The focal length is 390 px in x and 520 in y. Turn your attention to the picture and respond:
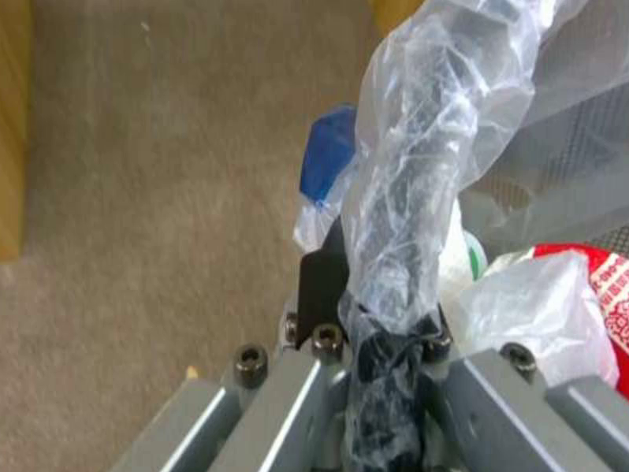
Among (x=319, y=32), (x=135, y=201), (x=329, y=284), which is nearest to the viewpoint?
(x=329, y=284)

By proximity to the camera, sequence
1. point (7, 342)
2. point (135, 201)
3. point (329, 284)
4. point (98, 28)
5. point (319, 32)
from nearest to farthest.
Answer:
point (329, 284) → point (7, 342) → point (135, 201) → point (98, 28) → point (319, 32)

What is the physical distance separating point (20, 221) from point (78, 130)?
0.140m

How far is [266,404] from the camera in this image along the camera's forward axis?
0.261ft

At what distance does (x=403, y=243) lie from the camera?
0.104 meters

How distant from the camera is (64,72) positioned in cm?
64.8

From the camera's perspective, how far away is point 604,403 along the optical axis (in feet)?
0.248

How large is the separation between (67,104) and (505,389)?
721mm

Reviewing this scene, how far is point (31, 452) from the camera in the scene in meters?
0.434

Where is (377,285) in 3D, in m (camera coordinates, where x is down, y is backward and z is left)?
(0.010, -0.103, -0.017)

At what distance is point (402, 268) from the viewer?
0.103 metres

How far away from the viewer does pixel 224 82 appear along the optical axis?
2.350ft

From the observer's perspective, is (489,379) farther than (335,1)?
No

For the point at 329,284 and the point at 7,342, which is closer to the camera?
the point at 329,284

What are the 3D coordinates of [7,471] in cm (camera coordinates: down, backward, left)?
(19.4, -42.3, 33.6)

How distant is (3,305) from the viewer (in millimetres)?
489

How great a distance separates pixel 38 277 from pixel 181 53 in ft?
1.249

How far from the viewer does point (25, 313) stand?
0.491 metres

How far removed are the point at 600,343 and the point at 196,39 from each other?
761 millimetres

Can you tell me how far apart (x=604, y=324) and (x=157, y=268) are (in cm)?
53.1

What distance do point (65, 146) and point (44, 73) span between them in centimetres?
12.2

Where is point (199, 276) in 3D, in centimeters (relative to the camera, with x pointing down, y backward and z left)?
(4.4, -56.0, 16.3)

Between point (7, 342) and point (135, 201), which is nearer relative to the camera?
point (7, 342)
